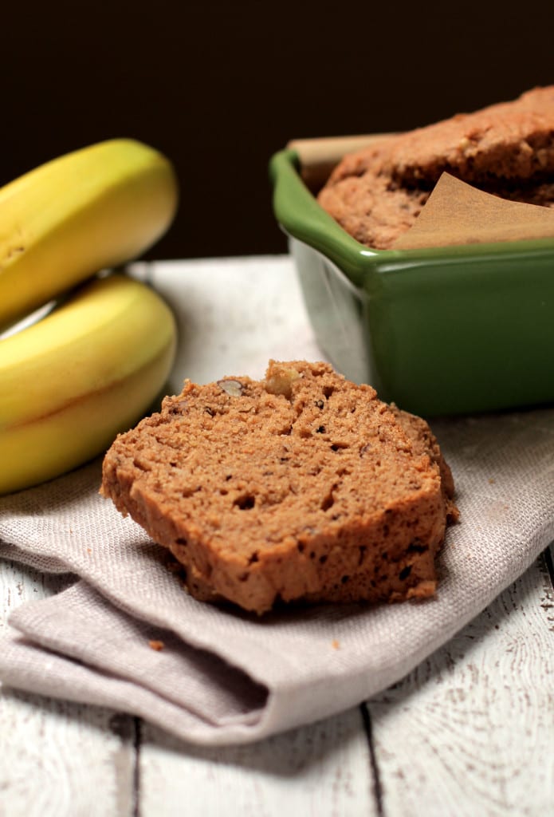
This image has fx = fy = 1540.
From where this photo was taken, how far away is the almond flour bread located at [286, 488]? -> 433 millimeters
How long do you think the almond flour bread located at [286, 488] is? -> 100 millimeters
